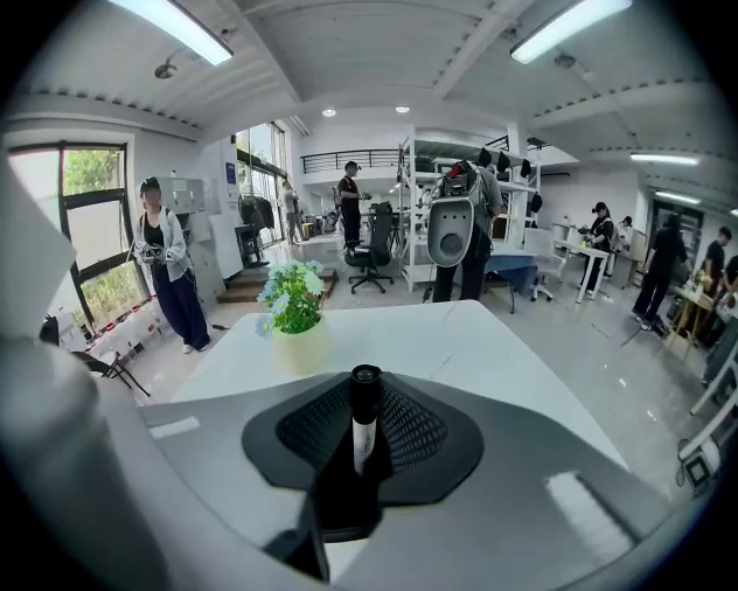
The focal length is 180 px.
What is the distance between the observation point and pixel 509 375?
9.67 inches

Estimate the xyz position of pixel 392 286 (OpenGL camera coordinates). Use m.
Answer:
(0.329, 0.120, -2.400)

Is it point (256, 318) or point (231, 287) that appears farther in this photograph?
point (231, 287)

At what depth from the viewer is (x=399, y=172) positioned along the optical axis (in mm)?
2111

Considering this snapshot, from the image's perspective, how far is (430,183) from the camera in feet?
6.983

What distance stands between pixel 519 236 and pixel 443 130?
4484 mm

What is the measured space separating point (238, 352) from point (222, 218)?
10.057 ft

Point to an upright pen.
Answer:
(363, 397)

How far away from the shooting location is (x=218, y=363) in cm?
29.3

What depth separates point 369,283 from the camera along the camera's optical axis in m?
2.556

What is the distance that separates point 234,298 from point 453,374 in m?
2.856

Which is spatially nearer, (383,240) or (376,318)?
(376,318)

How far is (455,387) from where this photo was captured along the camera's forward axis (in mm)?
248

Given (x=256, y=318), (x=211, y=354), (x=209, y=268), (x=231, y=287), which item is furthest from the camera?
(x=231, y=287)

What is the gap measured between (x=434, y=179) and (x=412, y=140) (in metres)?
0.519

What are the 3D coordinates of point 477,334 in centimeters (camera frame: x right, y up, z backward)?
(24.0, -8.9, -35.4)

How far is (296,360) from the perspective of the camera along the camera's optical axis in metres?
0.283

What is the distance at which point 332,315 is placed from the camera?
1.478ft
